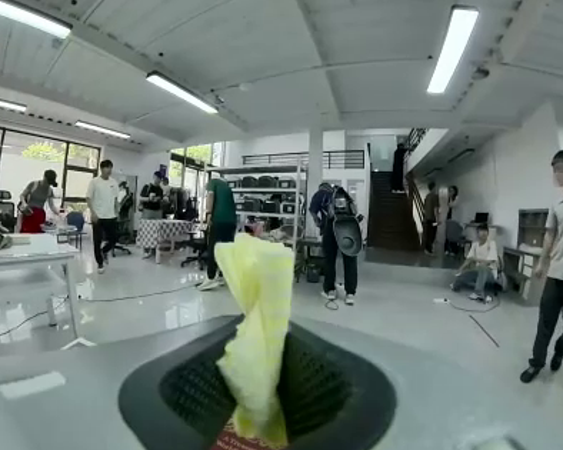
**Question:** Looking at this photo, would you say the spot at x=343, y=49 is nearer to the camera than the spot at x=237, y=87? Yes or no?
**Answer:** yes

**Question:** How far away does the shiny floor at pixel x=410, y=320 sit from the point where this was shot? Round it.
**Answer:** 2.1 m

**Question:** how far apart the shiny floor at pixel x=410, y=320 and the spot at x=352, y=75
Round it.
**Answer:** 3.0 m

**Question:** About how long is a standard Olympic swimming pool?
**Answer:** An Olympic swimming pool is 50 metres long.

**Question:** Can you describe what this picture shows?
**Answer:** It shows a crumpled yellow item held up close in front of the camera, in a bright white workshop-like room where several people are standing, walking or sitting.

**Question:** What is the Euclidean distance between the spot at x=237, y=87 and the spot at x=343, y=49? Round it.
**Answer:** 1.5 m

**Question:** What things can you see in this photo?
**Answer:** People, tables, shelves, stairs, ceiling lights, windows, a yellow crumpled item

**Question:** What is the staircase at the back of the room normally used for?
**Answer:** It is used for walking up and down between floors.

